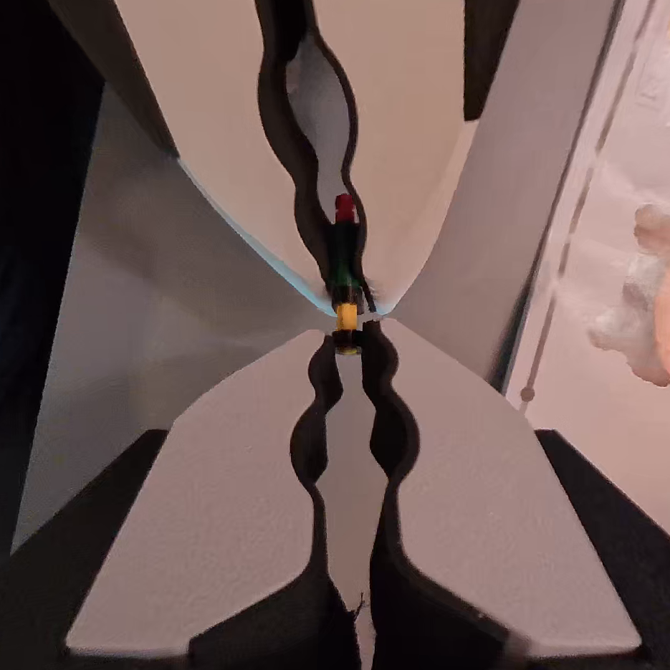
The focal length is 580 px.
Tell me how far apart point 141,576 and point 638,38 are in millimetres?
206

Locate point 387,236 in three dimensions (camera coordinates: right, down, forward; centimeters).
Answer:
(1.2, -2.1, 13.0)

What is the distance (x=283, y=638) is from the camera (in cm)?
6.7

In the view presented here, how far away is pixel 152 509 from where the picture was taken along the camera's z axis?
0.258 feet

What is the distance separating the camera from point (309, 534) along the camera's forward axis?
0.074m

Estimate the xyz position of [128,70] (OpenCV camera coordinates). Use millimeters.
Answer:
(-39, -50, 118)

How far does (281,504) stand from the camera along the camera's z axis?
3.11 inches

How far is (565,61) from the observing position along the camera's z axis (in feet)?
0.609

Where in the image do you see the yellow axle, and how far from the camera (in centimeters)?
(347,316), 13.7 centimeters

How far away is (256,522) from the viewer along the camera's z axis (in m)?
0.076

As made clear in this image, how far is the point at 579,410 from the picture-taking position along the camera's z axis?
0.197 meters

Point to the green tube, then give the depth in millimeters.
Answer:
[343, 259], 141 millimeters

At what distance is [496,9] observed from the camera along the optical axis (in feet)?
0.334
